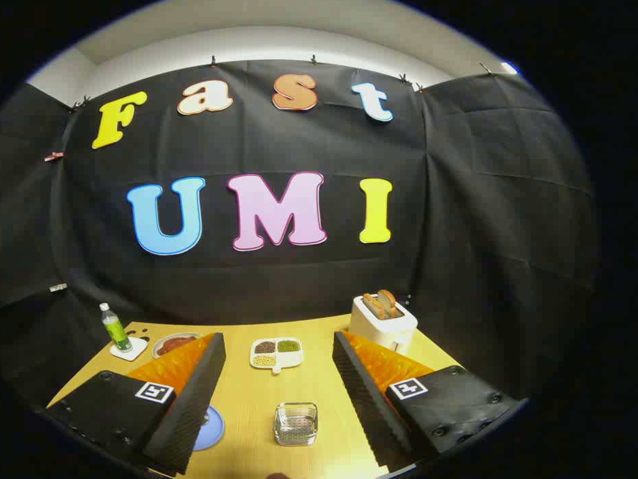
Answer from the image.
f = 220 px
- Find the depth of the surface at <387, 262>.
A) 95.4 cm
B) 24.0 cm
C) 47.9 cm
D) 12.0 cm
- A) 95.4 cm
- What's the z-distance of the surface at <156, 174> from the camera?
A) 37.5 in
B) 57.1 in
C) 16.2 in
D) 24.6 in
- D) 24.6 in
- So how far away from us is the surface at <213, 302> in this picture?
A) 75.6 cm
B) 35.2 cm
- A) 75.6 cm
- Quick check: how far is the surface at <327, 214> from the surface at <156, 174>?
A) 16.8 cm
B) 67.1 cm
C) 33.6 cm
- B) 67.1 cm
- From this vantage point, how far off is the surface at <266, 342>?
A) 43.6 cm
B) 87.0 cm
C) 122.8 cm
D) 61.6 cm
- D) 61.6 cm
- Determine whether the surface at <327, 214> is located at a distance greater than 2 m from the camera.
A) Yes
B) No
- B) No
